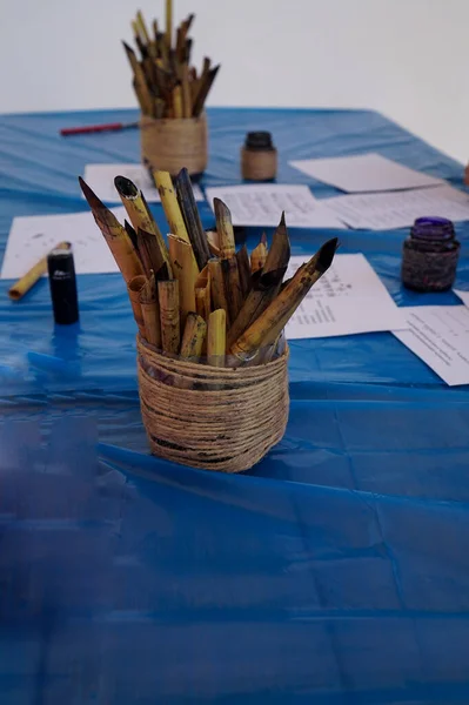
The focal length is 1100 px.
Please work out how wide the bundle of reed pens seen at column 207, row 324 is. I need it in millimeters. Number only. 134
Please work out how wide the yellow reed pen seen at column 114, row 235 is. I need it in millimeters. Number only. 13
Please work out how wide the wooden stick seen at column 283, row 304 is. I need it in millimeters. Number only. 14
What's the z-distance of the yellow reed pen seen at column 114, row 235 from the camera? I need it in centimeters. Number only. 70.9
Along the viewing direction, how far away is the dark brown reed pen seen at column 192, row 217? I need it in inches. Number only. 29.8
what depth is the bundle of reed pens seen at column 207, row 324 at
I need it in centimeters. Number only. 70.4
